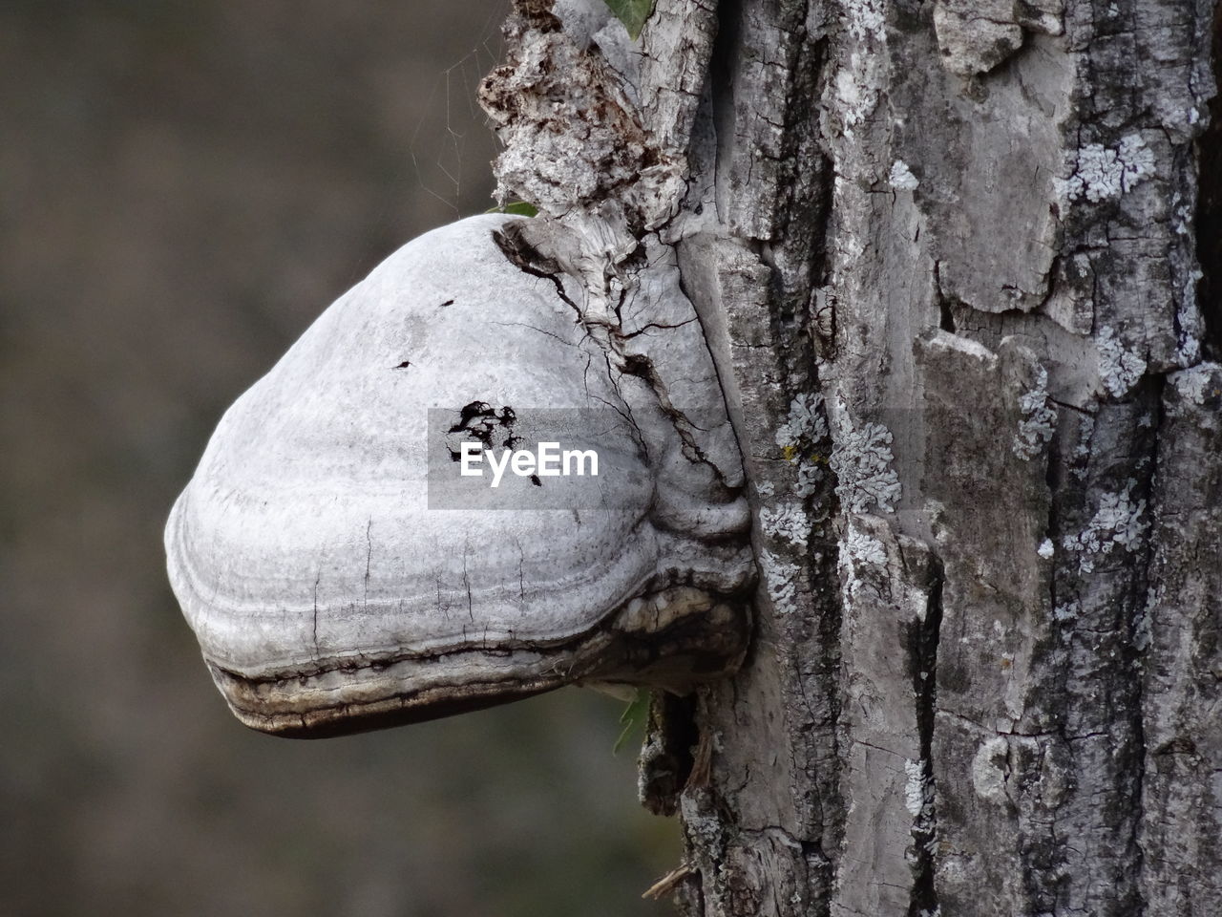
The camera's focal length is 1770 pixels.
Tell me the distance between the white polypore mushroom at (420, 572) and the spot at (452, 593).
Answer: Roughly 10 mm.
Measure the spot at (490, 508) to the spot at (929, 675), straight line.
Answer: Roughly 131 mm.
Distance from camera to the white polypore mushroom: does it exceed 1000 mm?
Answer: No.
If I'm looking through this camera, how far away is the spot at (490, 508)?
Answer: Roughly 478 mm.
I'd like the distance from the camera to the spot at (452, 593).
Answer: Roughly 471 mm.
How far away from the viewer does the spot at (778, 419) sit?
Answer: Roughly 498 mm.
